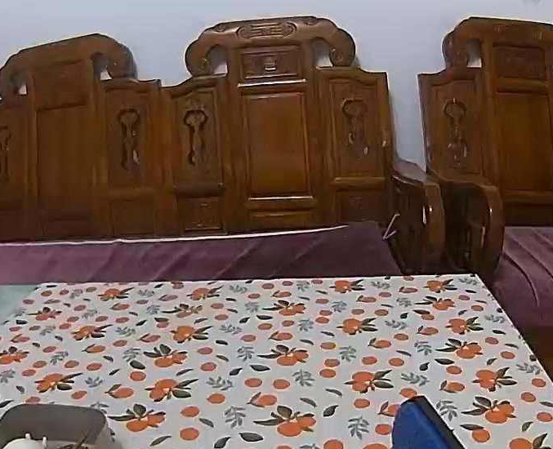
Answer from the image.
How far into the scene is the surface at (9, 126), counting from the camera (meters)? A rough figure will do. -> Depth: 1.6 m.
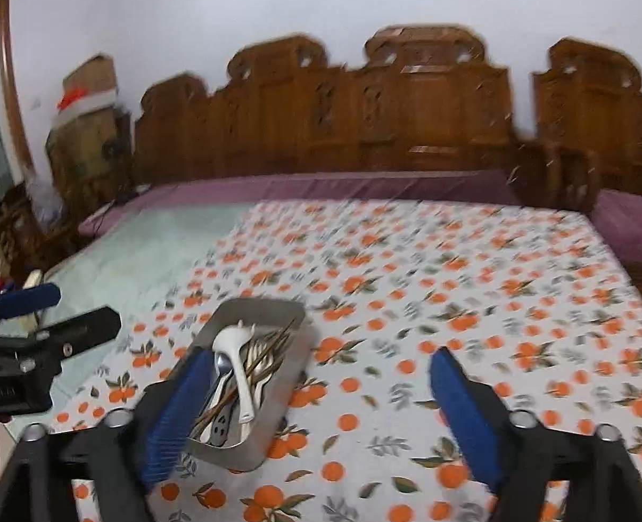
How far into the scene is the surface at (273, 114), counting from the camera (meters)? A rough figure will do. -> Depth: 1.4 m.
